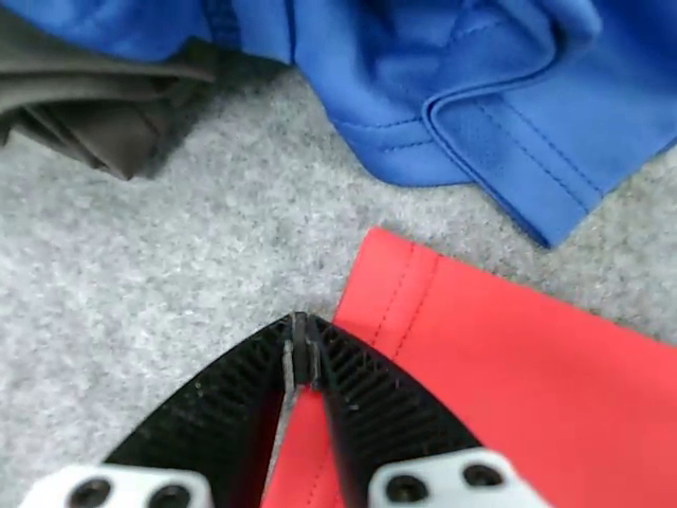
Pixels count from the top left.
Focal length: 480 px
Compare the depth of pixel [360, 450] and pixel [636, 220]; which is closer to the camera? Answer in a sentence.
Pixel [360, 450] is nearer.

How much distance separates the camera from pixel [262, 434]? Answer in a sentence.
It's 9.5 centimetres away.

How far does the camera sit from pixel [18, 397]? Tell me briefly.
About 12.7 centimetres from the camera.

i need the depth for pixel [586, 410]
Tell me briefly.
Around 12.6 centimetres.

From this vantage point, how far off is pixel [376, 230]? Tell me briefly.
Estimated at 12.2 centimetres.

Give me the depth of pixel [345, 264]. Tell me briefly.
Depth: 12.6 centimetres.

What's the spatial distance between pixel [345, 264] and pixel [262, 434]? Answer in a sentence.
They're about 4.8 centimetres apart.

